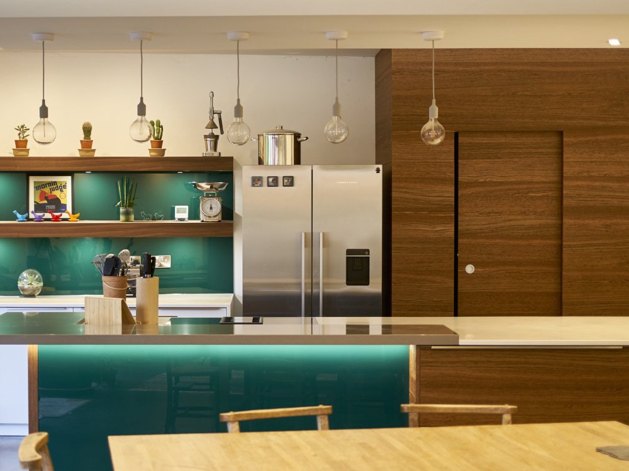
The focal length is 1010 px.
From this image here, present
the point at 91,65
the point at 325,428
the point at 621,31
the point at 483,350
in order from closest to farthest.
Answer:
the point at 325,428, the point at 483,350, the point at 621,31, the point at 91,65

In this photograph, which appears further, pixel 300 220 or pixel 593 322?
pixel 300 220

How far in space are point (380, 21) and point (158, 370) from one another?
7.60 ft

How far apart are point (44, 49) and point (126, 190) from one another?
1636 mm

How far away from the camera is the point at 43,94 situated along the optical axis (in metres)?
7.61

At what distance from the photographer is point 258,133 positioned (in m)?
7.71

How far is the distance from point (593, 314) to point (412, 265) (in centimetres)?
128

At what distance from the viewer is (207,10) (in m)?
5.52

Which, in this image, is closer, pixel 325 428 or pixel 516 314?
pixel 325 428

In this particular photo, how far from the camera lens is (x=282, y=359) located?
507 cm

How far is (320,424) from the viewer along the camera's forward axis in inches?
145

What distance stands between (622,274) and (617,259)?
0.11 meters

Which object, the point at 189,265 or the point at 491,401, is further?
the point at 189,265

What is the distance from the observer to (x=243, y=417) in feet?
11.5

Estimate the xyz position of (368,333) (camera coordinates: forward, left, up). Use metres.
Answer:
(4.89, -0.26, -0.47)

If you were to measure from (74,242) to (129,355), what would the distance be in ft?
9.74

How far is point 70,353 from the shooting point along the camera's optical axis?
4986mm

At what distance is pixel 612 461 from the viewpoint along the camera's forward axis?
10.3 feet

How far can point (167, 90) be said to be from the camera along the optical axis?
7.77m

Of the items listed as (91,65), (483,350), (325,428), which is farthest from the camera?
(91,65)

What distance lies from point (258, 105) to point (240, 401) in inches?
130

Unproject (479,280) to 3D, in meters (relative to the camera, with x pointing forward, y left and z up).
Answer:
(7.09, -1.13, -0.31)

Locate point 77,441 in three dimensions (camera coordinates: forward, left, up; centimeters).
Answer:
(502, 120, -104)
